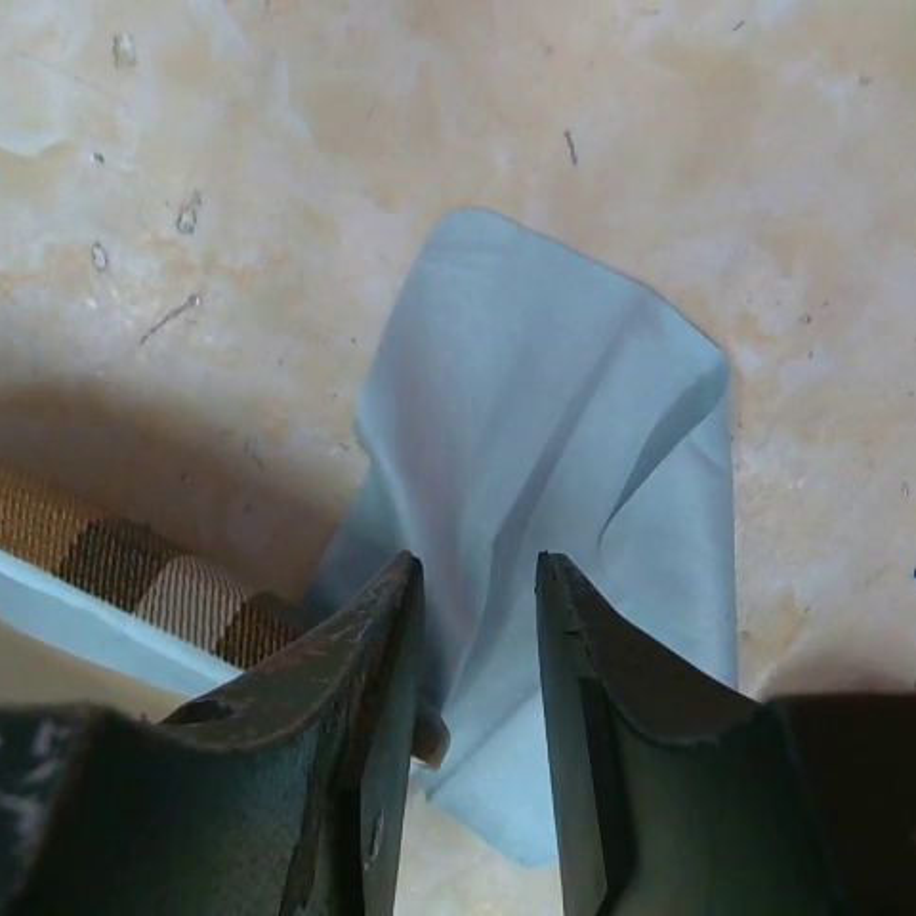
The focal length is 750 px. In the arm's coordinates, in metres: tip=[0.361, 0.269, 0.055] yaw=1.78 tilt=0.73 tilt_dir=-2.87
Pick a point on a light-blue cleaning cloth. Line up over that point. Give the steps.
Light-blue cleaning cloth: pixel (542, 411)
Spot straight below the gripper: (493, 525)
Offset right in the picture ~ 0.012 m
Offset up in the picture ~ 0.028 m
Picture right, in the arm's axes = (cos(yaw), sin(yaw)) = (cos(1.78), sin(1.78)) = (-0.208, 0.978)
Picture up, in the arm's axes = (-sin(yaw), cos(yaw)) = (-0.978, -0.208)
Move = offset right * picture right + offset up * picture up = 0.012 * (-0.208, 0.978) + 0.028 * (-0.978, -0.208) = (-0.030, 0.006) m
Target = tip + move = (0.361, 0.269) + (-0.030, 0.006) = (0.331, 0.275) m
Length of the move = sqrt((-0.030)**2 + 0.006**2) = 0.031 m
Already lined up (within 0.02 m)? 0.031 >= 0.02, so no
